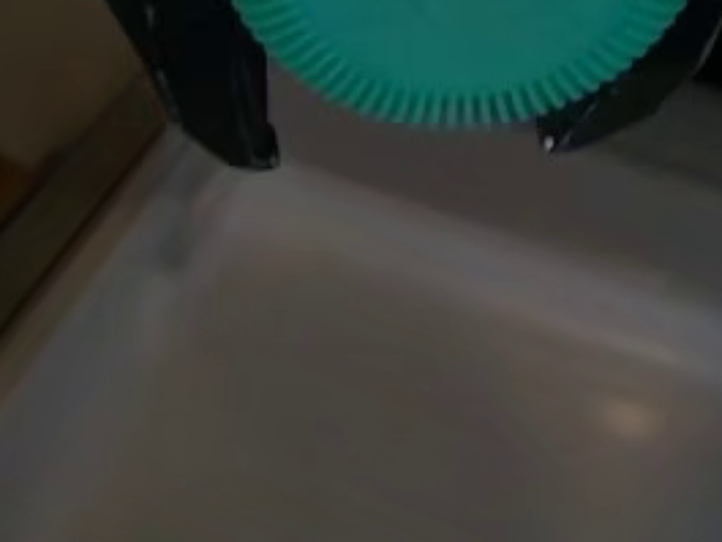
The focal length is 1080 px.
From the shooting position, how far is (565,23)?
2.79 inches

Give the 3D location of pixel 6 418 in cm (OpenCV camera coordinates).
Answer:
(-8.8, 3.6, 26.5)

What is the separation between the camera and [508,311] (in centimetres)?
43.8

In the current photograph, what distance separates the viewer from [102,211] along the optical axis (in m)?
0.333

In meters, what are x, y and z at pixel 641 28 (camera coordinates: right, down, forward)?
(0.018, -0.016, 0.072)

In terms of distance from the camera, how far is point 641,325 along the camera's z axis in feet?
1.475

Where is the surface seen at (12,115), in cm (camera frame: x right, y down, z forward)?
(-27.8, -12.4, 85.1)

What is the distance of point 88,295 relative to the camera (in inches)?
12.25

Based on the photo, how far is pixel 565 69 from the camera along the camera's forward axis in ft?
0.241

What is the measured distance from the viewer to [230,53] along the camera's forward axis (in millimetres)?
84

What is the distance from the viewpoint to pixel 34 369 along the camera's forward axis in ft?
0.917

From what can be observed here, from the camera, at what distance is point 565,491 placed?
14.51 inches
